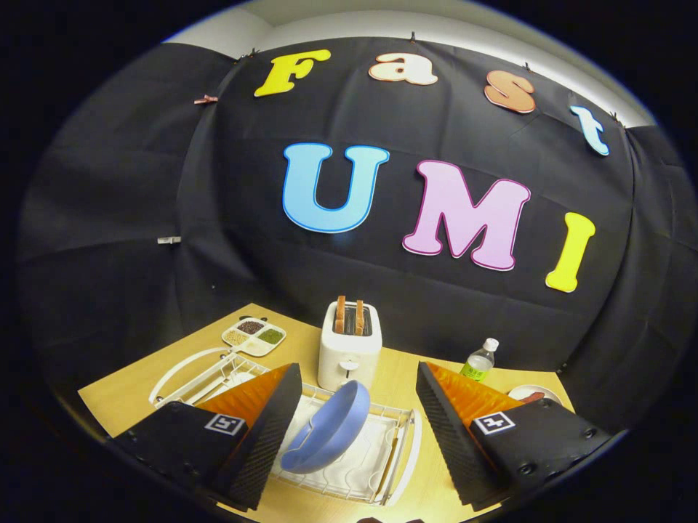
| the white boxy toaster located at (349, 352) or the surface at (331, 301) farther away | The surface at (331, 301) |
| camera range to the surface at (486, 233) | 58.8 cm |
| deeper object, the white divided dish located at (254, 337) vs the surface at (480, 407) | The white divided dish located at (254, 337) |
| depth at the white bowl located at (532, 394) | 39.1 cm |
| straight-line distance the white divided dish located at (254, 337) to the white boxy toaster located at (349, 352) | 32.2 cm |
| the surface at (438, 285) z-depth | 65.2 cm |
